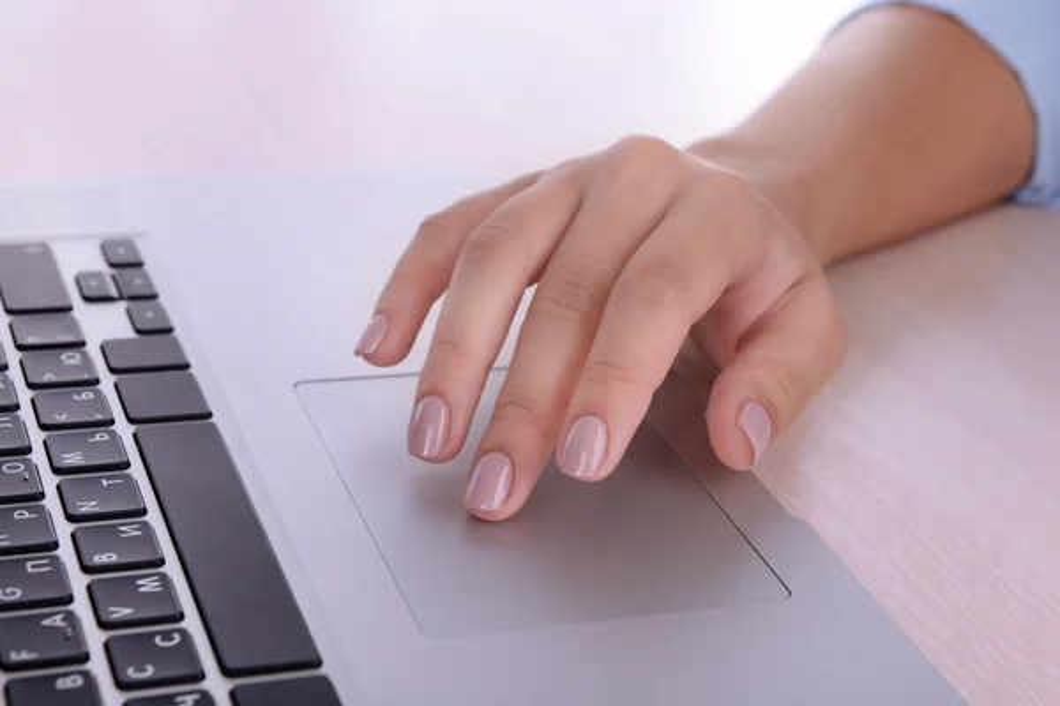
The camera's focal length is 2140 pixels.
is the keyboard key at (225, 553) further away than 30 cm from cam Yes
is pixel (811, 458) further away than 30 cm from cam Yes
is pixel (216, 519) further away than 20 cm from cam Yes
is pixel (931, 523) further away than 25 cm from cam Yes
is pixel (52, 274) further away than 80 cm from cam No
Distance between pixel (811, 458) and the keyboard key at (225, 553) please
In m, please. About 0.166 m
